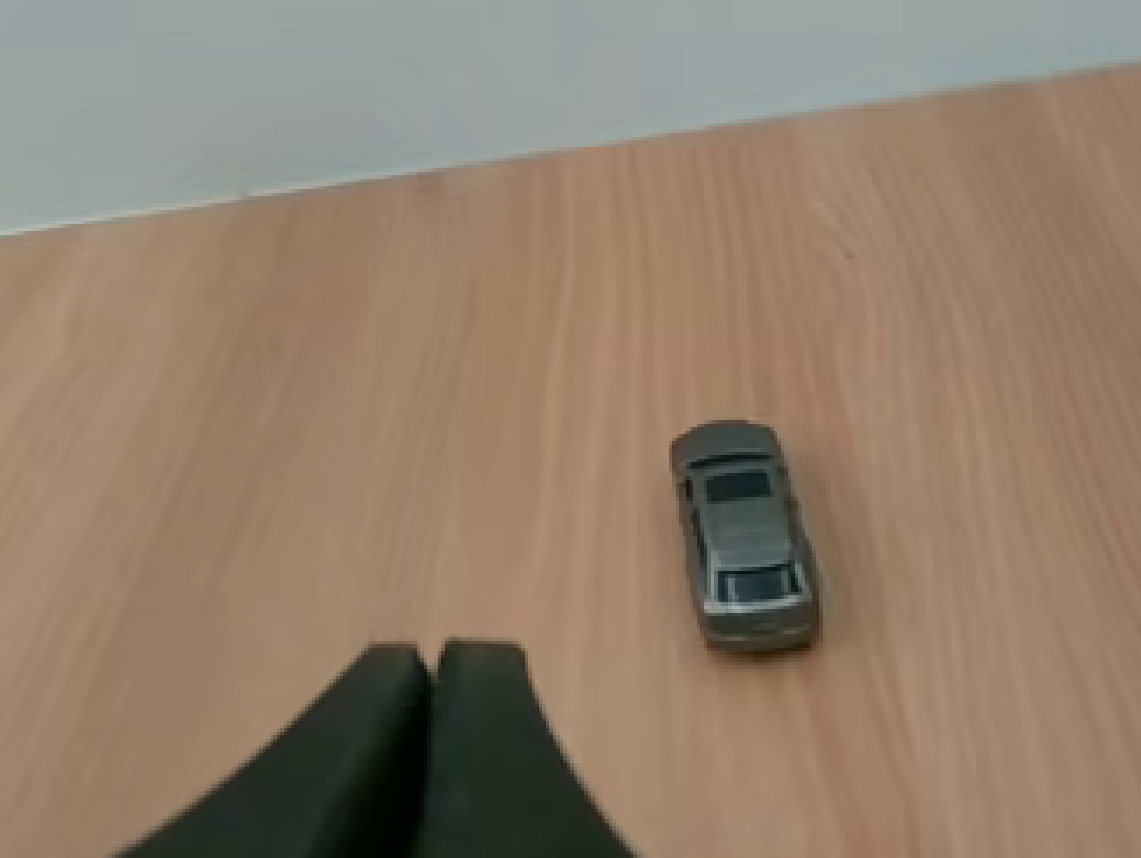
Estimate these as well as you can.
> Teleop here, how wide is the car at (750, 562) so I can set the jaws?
Something like 0.025 meters.
